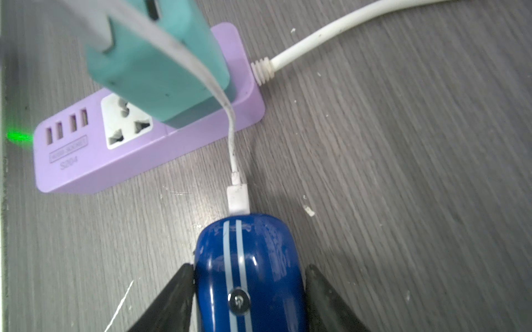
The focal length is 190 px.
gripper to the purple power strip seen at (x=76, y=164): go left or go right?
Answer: Left, that's it.
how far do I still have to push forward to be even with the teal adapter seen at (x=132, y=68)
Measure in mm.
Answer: Still 7 millimeters.
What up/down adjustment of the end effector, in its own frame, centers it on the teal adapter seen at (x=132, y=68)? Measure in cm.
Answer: The up/down offset of the teal adapter seen at (x=132, y=68) from the tool axis, in the gripper's own frame, is 9 centimeters up.
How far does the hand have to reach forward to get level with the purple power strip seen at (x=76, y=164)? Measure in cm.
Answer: Approx. 4 centimeters.
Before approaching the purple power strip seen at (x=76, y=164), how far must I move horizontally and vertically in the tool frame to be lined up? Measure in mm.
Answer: Shift 113 millimeters to the left and 38 millimeters up.
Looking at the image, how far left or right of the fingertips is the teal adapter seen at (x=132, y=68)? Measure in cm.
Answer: My estimate is 4 centimeters to the left.
